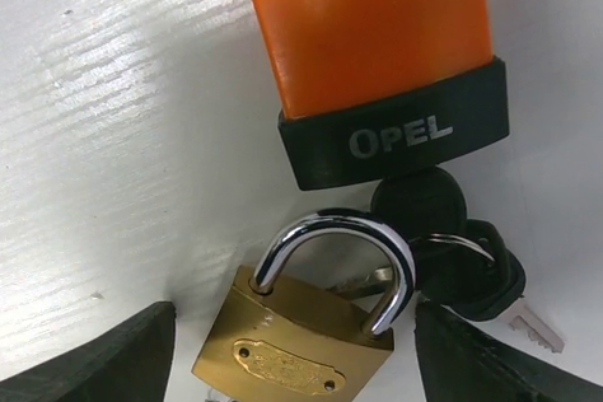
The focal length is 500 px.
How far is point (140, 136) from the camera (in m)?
0.121
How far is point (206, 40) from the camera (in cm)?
10.9
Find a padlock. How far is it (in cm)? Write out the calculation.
Position in the image: (290, 350)
Opposite edges: (236, 276), (392, 348)
Size in pixels = √((392 - 236)² + (348 - 276)²) = 172 px
True size ≈ 4.6 cm
Depth = focal length × true size / size in pixels = 500 × 4.6 / 172 = 13.4 cm
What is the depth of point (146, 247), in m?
0.138
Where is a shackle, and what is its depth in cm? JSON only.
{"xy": [361, 224], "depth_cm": 11.2}
